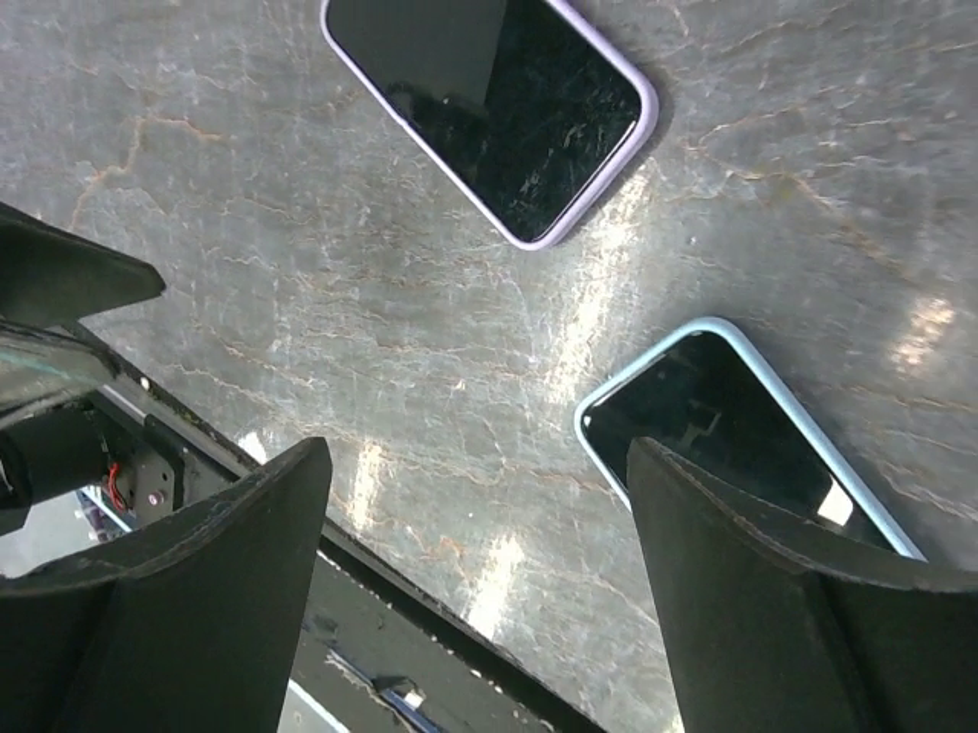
[request] Left or right of the claw is the lilac phone case located at [639, 133]?
[reply] right
[request] Project the fingertip-to-lilac phone case located at [639, 133] vector onto the approach axis: how long is it? Measure in cm. Leave out the unit.
[reply] 11.0
